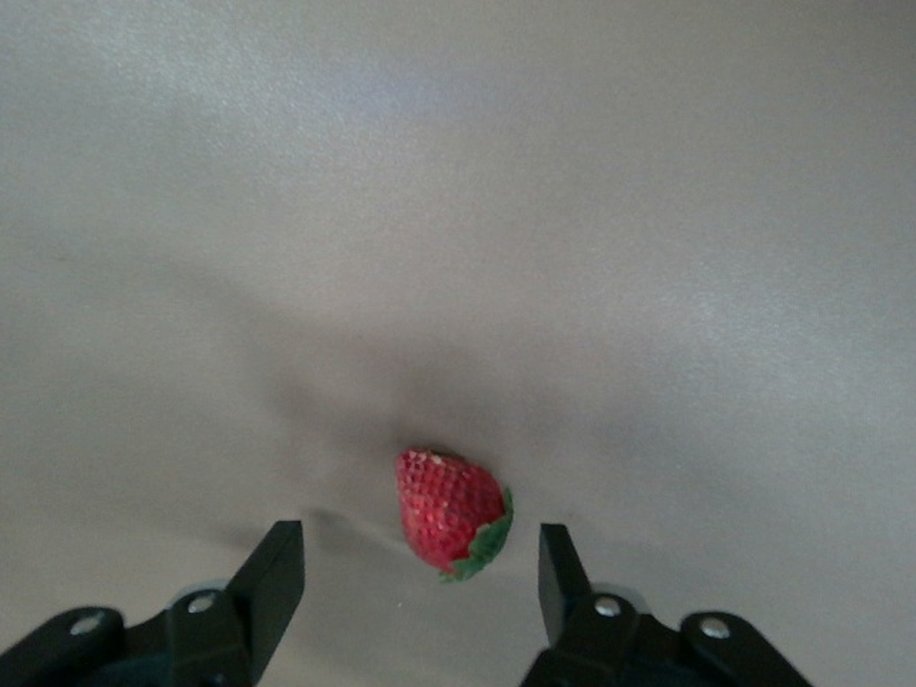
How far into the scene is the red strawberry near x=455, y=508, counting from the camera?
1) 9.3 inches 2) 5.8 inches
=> 2)
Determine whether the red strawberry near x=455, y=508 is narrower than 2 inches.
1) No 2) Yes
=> 2)
